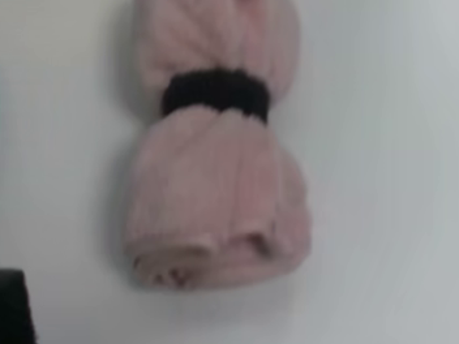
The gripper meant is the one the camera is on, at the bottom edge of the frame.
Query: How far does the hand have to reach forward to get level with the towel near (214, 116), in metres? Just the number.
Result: 0.257
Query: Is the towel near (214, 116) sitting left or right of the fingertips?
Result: left
